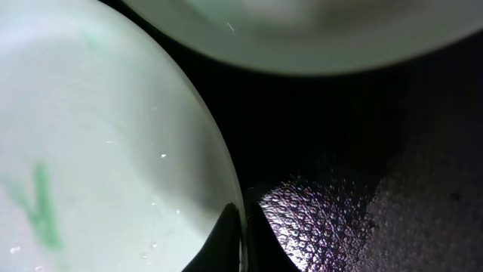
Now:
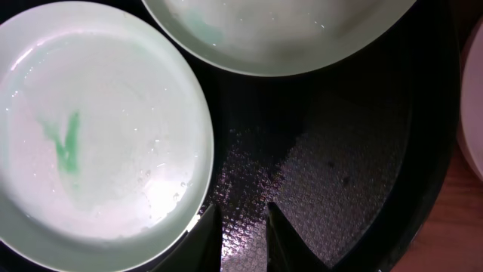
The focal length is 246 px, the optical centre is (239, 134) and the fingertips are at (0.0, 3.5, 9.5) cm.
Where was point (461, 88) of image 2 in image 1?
out of view
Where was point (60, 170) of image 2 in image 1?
[40, 245]
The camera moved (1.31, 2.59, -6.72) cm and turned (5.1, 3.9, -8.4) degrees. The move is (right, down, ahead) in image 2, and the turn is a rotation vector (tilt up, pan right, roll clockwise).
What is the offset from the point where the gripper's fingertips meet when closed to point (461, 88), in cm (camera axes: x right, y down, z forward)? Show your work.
Same point in image 1: out of view, so can't triangulate
Depth ≈ 14.8 cm
Right of the camera ≈ 13.6 cm
Down from the camera ≈ -2.9 cm
Offset = (right, down, depth) - fingertips = (13.6, -2.9, 14.8) - (0.0, 3.5, 9.5) = (13.6, -6.4, 5.3) cm
Is that point where the fingertips would close? no
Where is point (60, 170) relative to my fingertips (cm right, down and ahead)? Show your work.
Same point in image 1: (40, 245)
Lens distortion: small
Corrected for the turn = (40, 245) rotated by (-5.1, -3.9, 8.4) degrees = (-17, 245)
Disparity in x = -17 - 60 = -77 px
Pixels from centre = -17 - 239 = -256 px
Depth = (focal length * move right - pixels from centre * move ahead) / disparity = (246 * 1.31 - (-256) * (-6.72)) / (-77) = (322.26 - 1720.32) / (-77) = -1398.06 / (-77) = 18.2 cm
Right of the camera ≈ -13.4 cm
Down from the camera ≈ 2.7 cm
Offset = (right, down, depth) - fingertips = (-13.4, 2.7, 18.2) - (0.0, 3.5, 9.5) = (-13.4, -0.8, 8.7) cm
Is that point where the fingertips would close? no
